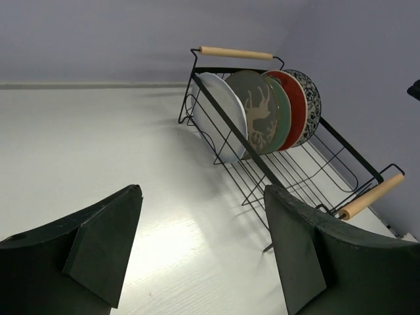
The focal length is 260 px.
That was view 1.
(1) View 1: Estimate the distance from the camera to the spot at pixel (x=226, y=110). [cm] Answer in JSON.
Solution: {"answer_cm": 53.9}
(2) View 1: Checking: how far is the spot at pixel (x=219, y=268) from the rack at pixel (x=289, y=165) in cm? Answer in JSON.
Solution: {"answer_cm": 40.4}
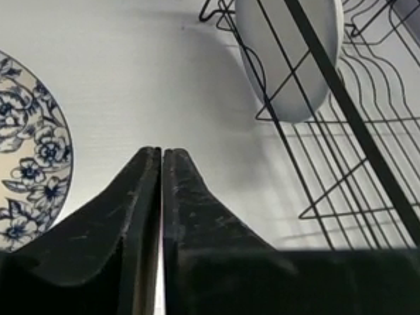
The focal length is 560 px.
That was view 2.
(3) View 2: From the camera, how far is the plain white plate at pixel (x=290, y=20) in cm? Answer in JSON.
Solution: {"answer_cm": 54.3}
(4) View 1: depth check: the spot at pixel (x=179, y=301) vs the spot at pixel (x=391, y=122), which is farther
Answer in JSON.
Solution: {"answer": "spot at pixel (x=391, y=122)"}
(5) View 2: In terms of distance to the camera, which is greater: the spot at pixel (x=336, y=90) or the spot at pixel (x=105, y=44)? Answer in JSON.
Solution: {"answer": "spot at pixel (x=105, y=44)"}
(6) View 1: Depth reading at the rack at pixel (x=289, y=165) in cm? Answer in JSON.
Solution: {"answer_cm": 74.3}
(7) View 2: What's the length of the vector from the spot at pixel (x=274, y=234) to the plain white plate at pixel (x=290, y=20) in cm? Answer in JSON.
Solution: {"answer_cm": 20.9}
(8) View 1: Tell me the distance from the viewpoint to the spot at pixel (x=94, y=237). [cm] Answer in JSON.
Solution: {"answer_cm": 9.1}
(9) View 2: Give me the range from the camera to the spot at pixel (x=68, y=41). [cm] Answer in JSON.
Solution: {"answer_cm": 55.0}
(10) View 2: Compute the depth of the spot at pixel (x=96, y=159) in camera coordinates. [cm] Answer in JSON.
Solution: {"answer_cm": 49.0}
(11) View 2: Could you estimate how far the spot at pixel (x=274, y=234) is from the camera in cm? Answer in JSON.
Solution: {"answer_cm": 54.6}
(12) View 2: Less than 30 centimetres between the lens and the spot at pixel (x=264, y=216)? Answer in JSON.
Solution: {"answer": false}
